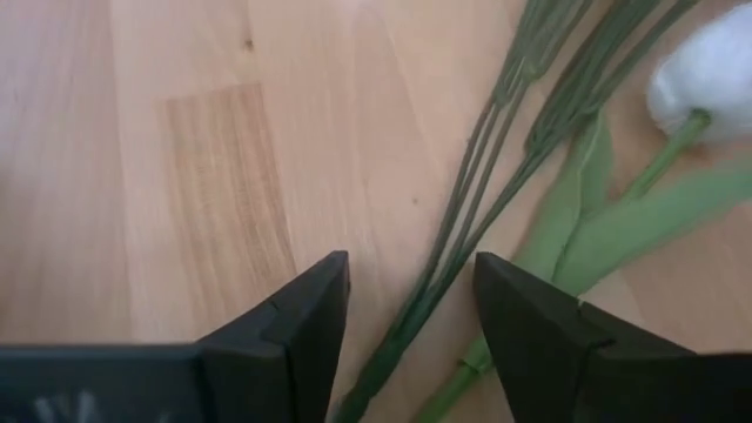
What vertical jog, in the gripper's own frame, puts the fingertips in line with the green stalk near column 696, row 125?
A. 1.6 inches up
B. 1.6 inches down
A
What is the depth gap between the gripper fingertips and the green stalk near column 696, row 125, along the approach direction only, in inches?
0.7 inches
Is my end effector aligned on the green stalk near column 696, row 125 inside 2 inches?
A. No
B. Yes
A
